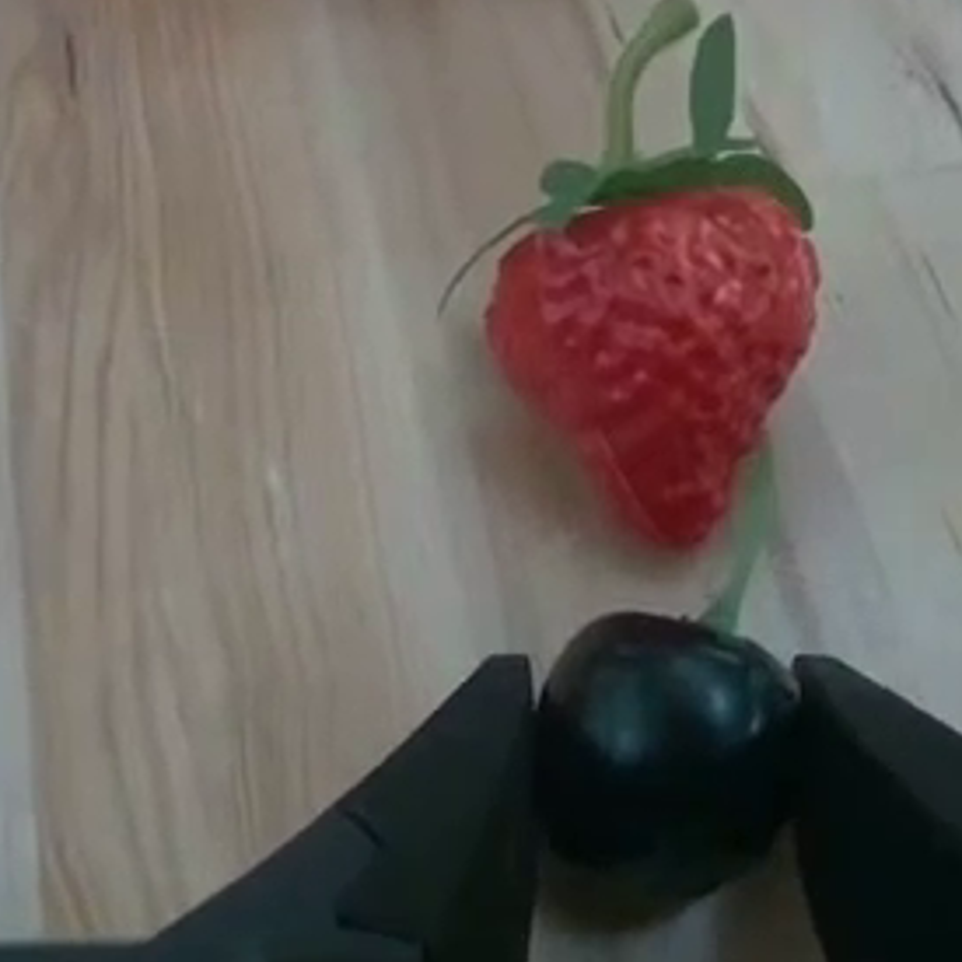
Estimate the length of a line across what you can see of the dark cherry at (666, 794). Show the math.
Physical span: about 2.7 cm
Edges: (666, 617), (666, 911)
Span in the image = 911 - 617 = 294 px
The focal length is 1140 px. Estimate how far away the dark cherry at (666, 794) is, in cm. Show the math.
Distance from the camera = focal length * physical span / span in the image = 1140 * 2.7 / 294 = 10.5 cm
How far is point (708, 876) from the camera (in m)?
0.10
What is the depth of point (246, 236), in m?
0.14
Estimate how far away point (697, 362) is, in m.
0.10
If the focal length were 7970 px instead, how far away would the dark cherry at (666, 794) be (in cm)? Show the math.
Distance from the camera = focal length * physical span / span in the image = 7970 * 2.7 / 294 = 73.2 cm
